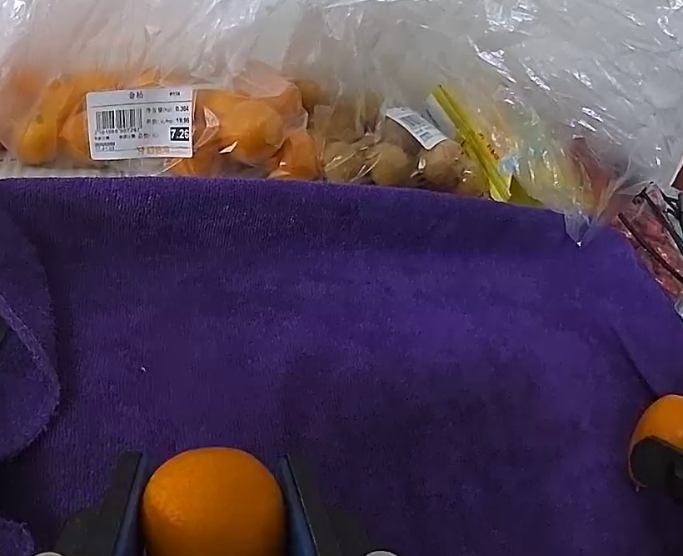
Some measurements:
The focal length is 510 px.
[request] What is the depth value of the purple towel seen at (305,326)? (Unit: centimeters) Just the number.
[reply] 19.7
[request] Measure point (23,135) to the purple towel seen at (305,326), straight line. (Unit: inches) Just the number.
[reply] 7.0
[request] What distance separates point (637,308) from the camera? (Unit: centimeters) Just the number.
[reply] 25.7
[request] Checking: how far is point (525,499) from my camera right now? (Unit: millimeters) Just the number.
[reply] 169
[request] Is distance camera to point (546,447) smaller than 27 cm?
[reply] yes
